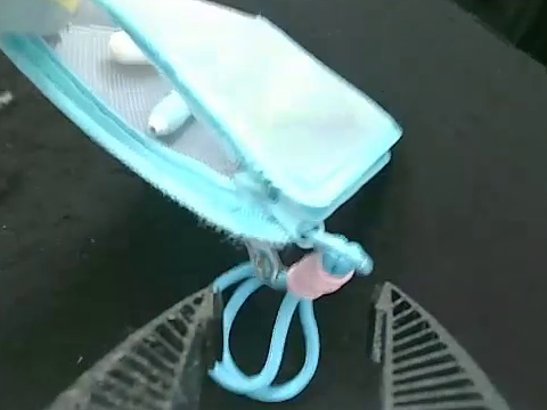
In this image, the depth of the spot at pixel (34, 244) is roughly 239 millimeters.
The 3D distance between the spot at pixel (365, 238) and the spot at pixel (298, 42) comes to 149 millimeters.
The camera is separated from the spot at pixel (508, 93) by 387 millimeters.
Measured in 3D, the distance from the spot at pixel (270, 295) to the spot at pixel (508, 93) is 252 millimeters.
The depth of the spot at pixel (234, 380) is 222 millimeters.
